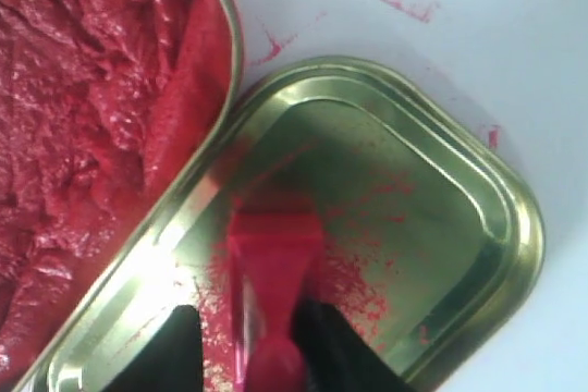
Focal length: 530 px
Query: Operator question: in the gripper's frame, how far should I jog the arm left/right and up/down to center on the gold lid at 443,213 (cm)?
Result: 4.8 centimeters to the right, 2.1 centimeters up
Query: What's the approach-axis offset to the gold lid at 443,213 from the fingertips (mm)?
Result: 25 millimeters
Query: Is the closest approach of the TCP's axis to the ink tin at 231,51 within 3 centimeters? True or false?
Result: False
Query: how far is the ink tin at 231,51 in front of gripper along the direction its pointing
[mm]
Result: 16 millimeters
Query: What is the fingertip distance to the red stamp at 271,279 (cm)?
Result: 2.0 centimeters
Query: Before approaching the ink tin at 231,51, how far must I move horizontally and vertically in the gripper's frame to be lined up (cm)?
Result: 0.5 centimeters to the left, 6.1 centimeters up
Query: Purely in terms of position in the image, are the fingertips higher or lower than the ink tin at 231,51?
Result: Lower
